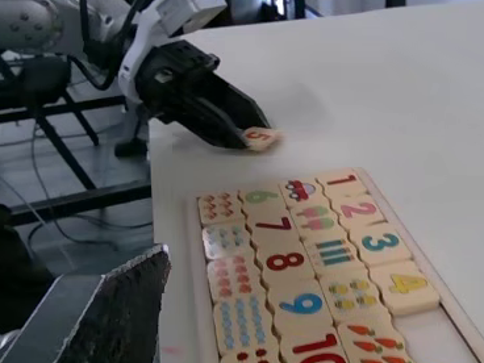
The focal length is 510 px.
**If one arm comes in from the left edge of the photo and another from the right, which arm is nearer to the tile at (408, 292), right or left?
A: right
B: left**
A

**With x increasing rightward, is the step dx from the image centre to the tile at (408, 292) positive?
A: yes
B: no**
A

